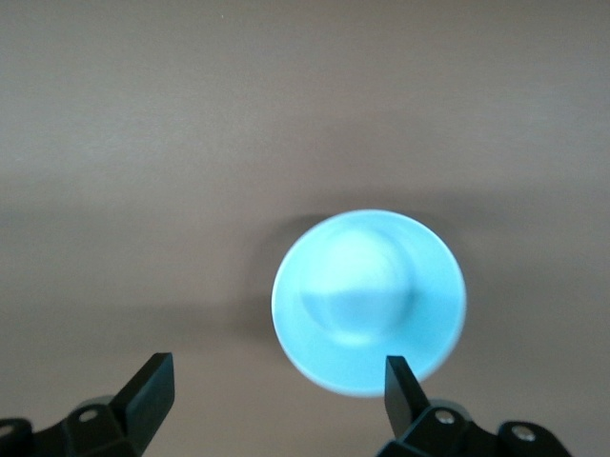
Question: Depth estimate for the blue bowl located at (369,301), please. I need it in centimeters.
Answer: 27.0 cm.

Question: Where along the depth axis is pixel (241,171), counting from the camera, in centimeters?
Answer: 25.4 cm.

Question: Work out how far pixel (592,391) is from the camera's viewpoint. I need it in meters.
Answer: 0.286 m.

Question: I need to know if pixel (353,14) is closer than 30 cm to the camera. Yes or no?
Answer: Yes.

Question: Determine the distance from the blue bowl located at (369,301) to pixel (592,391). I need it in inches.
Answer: 7.6 in.

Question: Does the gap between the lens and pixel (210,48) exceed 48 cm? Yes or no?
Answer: No.

